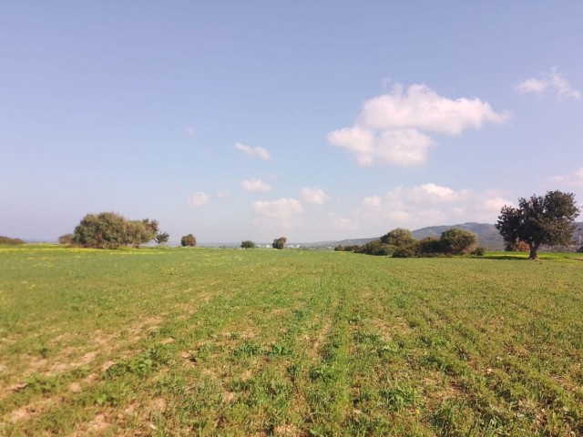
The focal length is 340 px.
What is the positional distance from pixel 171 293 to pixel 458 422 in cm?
1825

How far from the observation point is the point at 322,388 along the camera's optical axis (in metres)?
7.85

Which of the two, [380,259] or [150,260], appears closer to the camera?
[150,260]

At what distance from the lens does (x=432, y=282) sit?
27.5 meters

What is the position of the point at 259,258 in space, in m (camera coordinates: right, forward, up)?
(-5.89, 61.88, -7.22)

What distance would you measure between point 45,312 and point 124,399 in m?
10.8

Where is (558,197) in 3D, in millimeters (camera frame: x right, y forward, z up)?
(52912, 67250, 4237)

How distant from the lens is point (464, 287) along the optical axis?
25.1 metres

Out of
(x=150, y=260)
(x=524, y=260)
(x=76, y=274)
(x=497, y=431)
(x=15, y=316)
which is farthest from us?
(x=524, y=260)

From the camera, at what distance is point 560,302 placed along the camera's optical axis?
61.9ft

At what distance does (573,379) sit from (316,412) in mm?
6808

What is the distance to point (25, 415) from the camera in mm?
6629

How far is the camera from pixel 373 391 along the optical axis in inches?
303

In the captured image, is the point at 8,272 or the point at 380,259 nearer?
the point at 8,272

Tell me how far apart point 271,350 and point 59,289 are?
17887 mm

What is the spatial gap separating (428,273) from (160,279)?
26026 mm

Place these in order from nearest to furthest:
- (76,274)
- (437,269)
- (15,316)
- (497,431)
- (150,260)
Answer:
(497,431), (15,316), (76,274), (437,269), (150,260)

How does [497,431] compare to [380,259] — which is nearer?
[497,431]

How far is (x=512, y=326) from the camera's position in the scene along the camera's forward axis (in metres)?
13.7

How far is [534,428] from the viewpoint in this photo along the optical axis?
644 centimetres

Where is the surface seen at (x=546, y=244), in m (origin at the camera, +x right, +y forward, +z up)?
(51.09, 68.19, -5.21)

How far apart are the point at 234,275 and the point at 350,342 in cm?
2204

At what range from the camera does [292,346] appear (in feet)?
35.9
